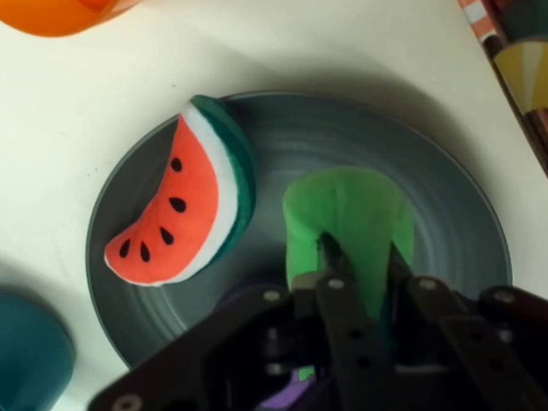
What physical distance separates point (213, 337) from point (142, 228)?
0.521 feet

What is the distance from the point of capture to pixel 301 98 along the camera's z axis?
220mm

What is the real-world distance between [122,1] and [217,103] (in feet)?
0.189

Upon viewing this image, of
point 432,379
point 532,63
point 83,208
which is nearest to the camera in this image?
point 432,379

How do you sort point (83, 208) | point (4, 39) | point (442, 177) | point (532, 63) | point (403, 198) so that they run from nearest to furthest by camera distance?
point (532, 63) → point (403, 198) → point (442, 177) → point (4, 39) → point (83, 208)

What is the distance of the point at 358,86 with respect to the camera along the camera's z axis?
0.246 metres

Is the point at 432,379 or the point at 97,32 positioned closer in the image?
the point at 432,379

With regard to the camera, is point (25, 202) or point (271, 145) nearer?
point (271, 145)

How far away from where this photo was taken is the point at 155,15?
0.246m

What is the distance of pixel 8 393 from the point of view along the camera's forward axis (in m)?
0.286

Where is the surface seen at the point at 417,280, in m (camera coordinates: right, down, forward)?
(0.041, 0.021, 0.131)

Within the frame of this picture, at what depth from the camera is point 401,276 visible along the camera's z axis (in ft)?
0.447

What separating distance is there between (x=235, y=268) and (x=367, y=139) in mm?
121

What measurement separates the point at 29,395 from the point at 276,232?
0.648ft

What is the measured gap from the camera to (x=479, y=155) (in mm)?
253

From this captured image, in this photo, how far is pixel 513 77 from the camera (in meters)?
0.143

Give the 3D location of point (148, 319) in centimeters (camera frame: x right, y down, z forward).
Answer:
(-8.6, 7.8, 31.2)

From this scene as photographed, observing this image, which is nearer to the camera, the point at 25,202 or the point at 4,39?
the point at 4,39

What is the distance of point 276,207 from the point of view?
0.276 meters

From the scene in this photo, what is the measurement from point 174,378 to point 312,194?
0.080 m

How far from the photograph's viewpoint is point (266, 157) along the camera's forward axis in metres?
0.262

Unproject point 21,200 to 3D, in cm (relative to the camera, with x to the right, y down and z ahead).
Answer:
(-16.9, -0.4, 30.5)
